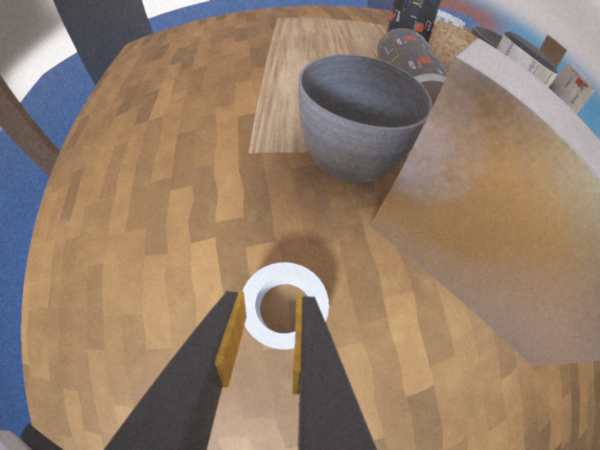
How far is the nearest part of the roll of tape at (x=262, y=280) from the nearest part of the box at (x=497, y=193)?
5.6 cm
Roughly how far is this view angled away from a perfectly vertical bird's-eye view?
25°
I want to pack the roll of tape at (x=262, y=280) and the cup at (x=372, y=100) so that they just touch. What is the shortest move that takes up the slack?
7.1 cm
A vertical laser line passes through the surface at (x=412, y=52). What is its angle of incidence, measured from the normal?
25°
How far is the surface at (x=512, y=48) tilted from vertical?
1°
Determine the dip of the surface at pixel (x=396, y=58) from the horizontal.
58°
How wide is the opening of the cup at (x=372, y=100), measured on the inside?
8.8 cm
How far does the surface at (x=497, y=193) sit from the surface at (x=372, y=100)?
15.1 cm
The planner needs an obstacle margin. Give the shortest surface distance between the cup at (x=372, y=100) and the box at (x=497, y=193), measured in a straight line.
0.6 cm
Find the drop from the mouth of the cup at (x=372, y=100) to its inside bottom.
6.4 cm
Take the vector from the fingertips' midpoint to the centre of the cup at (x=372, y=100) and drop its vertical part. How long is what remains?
14.5 cm
